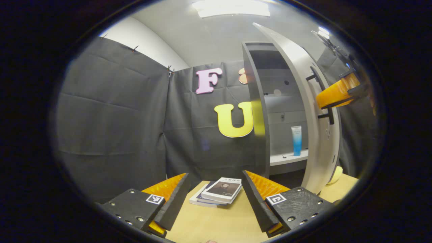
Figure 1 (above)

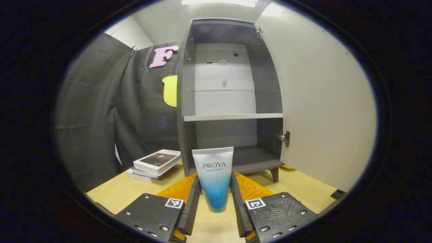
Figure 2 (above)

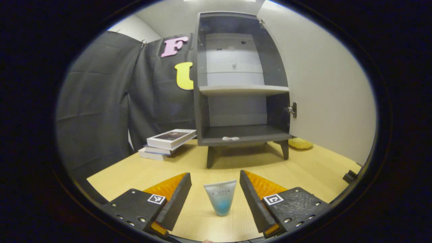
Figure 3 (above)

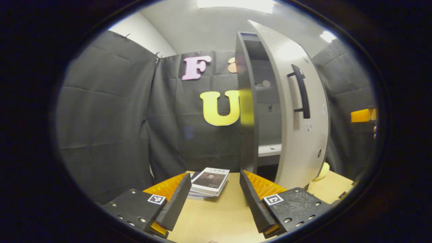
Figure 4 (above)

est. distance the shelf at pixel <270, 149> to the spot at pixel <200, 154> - 627 mm.
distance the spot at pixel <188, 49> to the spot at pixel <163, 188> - 3081 mm.
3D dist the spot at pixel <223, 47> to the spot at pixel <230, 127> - 2459 mm.
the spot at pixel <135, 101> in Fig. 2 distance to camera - 758 mm.
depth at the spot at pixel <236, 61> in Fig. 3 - 598 mm.
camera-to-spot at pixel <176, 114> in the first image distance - 989 mm.
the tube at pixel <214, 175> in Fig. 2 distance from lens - 118 mm.
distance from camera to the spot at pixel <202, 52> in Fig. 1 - 2114 mm.
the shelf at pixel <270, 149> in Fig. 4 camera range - 381 mm.
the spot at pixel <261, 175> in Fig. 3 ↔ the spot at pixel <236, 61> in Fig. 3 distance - 733 mm.
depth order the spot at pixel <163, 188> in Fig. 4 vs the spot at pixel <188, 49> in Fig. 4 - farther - The spot at pixel <188, 49> in Fig. 4.
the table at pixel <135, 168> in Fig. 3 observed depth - 361 mm.
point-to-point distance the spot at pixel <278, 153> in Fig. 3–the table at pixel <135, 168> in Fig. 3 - 713 mm.
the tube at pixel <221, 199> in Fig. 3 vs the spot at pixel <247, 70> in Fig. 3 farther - The spot at pixel <247, 70> in Fig. 3.
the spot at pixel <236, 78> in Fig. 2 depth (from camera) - 617 mm.
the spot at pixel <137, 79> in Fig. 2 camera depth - 762 mm.
